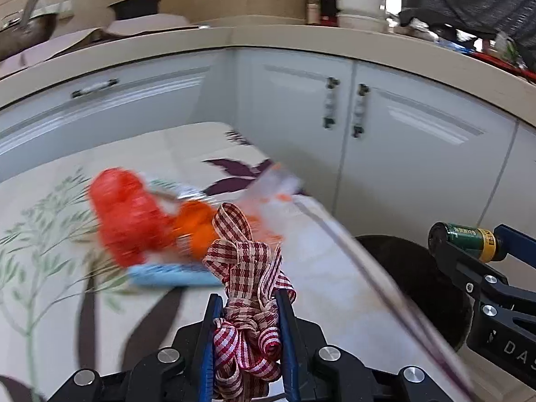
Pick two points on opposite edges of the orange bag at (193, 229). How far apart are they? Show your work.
Real size ≈ 3.9 cm
Endpoints: (180, 249), (210, 204)
Apparent size = √((210 − 180)² + (249 − 204)²) = 54 px
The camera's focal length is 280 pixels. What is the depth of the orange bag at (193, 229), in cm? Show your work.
Depth = focal length × real size ÷ apparent size = 280 × 3.9 ÷ 54 = 20.2 cm
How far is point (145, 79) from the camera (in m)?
0.599
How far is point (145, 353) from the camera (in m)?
0.149
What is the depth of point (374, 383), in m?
0.066
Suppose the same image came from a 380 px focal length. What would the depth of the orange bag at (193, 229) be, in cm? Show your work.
Depth = focal length × real size ÷ apparent size = 380 × 3.9 ÷ 54 = 27.4 cm
